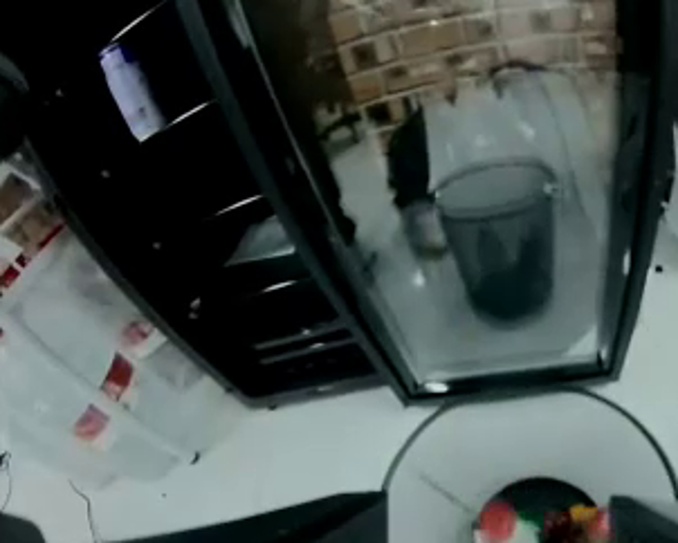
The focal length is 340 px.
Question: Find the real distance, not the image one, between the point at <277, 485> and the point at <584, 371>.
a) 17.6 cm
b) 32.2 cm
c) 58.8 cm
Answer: c

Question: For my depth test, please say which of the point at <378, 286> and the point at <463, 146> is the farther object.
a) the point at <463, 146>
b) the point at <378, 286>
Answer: b

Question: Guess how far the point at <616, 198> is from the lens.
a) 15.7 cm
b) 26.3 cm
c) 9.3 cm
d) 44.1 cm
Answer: b

